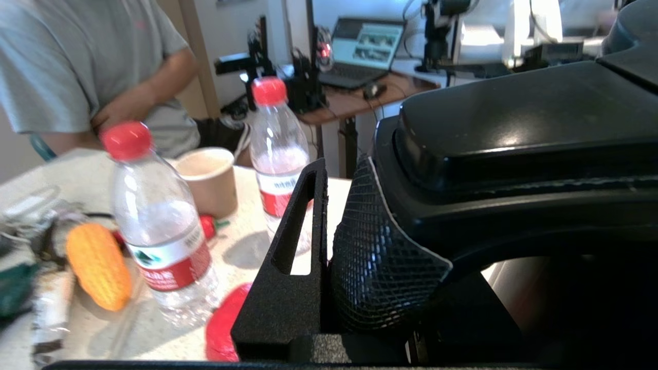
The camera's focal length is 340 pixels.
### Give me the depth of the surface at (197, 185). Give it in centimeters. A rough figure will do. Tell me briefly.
Looking through the camera, the surface at (197, 185) is about 43 cm away.

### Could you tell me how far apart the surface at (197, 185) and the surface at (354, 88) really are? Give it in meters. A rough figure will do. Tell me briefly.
The surface at (197, 185) and the surface at (354, 88) sit about 0.84 m from each other.

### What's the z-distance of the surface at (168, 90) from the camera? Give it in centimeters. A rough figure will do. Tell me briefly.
The estimated depth of the surface at (168, 90) from the camera is 96 cm.

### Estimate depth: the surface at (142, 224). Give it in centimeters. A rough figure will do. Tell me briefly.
The camera is separated from the surface at (142, 224) by 27 cm.

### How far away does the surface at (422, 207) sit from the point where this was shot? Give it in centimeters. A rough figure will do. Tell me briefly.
The surface at (422, 207) has a depth from the camera of 5 cm.

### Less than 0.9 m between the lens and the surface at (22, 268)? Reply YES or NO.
YES

